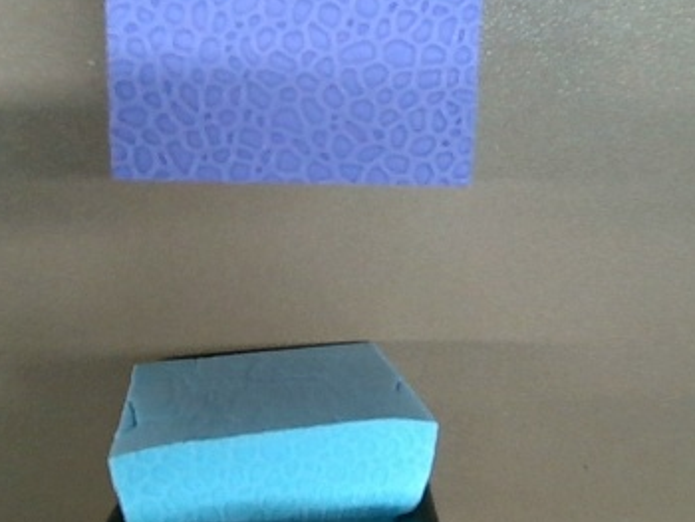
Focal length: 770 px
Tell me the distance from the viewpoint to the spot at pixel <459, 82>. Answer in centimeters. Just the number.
11.6
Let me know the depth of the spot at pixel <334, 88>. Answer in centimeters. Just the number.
11.4
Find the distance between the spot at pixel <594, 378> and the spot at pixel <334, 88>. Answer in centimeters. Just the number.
11.6
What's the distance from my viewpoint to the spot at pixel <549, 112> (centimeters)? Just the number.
17.6
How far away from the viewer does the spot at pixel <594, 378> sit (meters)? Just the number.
0.194
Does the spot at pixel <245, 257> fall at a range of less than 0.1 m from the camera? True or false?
False
